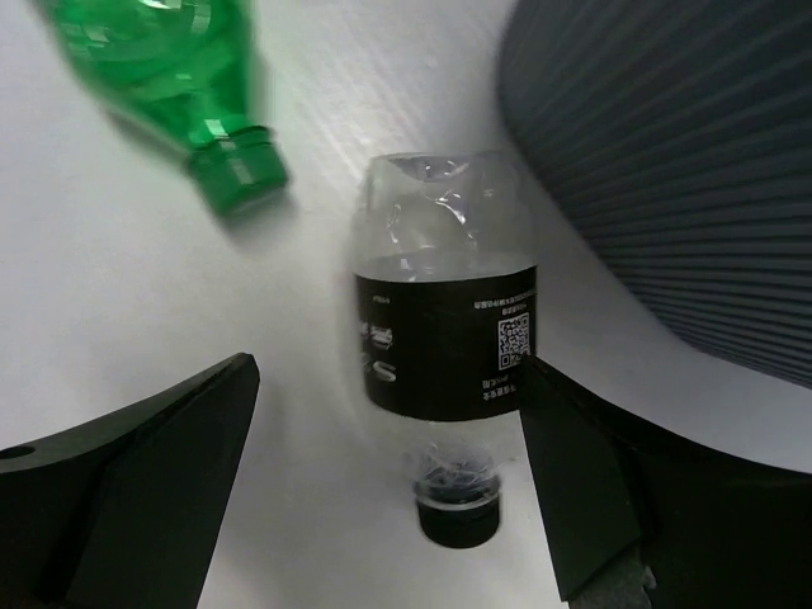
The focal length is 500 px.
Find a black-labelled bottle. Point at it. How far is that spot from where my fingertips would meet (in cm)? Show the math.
Where the fingertips would meet: pixel (385, 367), depth ≈ 14.9 cm
Black-labelled bottle: pixel (463, 275), depth ≈ 13.9 cm
Forward = object depth − fingertip depth = 13.9 − 14.9 = -1.0 cm
Right of the fingertips ≈ 2.2 cm
Down from the fingertips ≈ -2.7 cm
Distance = √(forward² + right² + down²) = √((-1.0)² + 2.2² + (-2.7)²) = 3.6 cm
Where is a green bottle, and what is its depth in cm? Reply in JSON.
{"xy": [168, 62], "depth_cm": 14.6}
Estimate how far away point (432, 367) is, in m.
0.143
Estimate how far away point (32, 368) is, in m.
0.194
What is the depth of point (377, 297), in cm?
14.7
